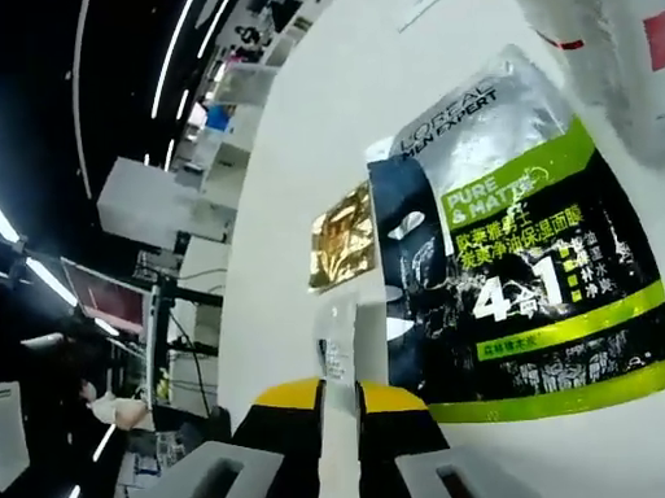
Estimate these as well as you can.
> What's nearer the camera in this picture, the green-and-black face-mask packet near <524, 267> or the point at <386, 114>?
green-and-black face-mask packet near <524, 267>
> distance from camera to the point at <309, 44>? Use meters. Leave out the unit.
0.522
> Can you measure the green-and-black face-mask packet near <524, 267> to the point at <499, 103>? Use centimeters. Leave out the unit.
8.0
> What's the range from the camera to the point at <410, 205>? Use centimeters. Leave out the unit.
13.5
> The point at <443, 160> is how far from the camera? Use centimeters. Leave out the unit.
12.3
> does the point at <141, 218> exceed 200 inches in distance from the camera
nope
